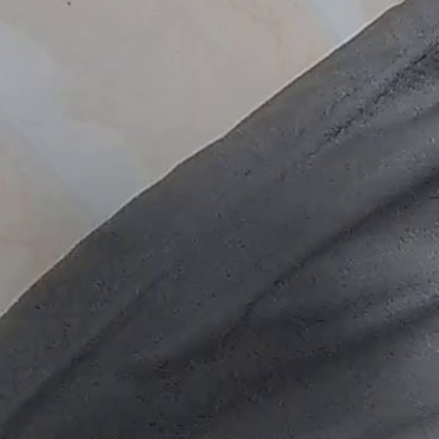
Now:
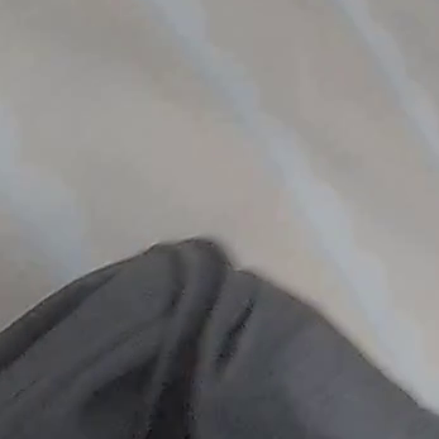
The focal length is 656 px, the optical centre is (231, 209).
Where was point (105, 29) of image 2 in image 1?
out of view
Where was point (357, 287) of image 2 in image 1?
out of view
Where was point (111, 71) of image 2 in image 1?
out of view
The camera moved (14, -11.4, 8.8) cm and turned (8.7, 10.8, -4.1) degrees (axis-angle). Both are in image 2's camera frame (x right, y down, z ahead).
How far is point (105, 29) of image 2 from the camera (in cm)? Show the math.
In image 1: out of view, so can't triangulate
Depth ≈ 19.0 cm
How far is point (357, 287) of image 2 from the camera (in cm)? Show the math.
In image 1: out of view, so can't triangulate
Depth ≈ 22.9 cm
